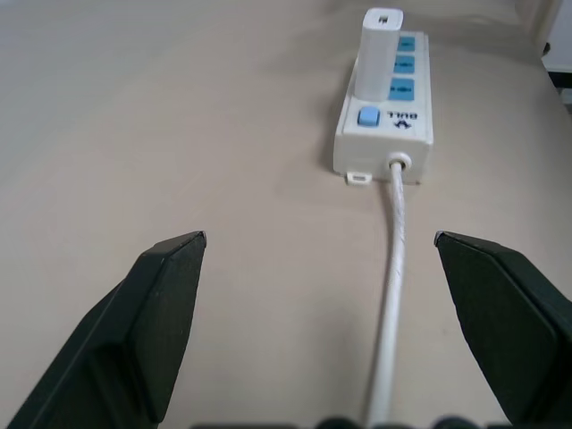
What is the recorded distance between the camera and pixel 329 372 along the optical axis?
0.142 m

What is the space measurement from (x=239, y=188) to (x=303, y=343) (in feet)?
0.354

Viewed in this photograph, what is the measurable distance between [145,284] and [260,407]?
0.291 ft

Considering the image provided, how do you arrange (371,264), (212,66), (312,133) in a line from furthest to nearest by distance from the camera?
(212,66), (312,133), (371,264)

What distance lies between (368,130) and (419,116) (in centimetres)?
3.3

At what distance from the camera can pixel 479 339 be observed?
3.14 inches

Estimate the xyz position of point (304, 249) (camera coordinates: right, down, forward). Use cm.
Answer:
(1.0, 1.8, 18.7)

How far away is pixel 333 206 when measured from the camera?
21.0 centimetres

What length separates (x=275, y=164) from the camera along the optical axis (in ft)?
0.780

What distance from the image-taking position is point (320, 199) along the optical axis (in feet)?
0.701

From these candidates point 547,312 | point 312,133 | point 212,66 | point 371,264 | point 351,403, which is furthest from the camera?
point 212,66

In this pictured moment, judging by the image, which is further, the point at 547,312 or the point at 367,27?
the point at 367,27

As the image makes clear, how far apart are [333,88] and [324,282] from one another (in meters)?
0.200

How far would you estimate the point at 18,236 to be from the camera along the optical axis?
201 mm

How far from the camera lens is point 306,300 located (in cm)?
16.4

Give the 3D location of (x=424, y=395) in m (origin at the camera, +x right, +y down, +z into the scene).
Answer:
(0.053, 0.069, 0.134)

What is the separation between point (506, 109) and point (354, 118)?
15.1 cm

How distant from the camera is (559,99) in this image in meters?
0.283

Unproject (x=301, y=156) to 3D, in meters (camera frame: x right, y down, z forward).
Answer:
(0.011, -0.041, 0.243)

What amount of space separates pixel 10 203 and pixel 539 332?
10.68 inches

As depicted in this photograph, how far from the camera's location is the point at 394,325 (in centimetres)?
15.3

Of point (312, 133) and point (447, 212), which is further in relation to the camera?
point (312, 133)

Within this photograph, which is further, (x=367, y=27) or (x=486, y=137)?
(x=486, y=137)
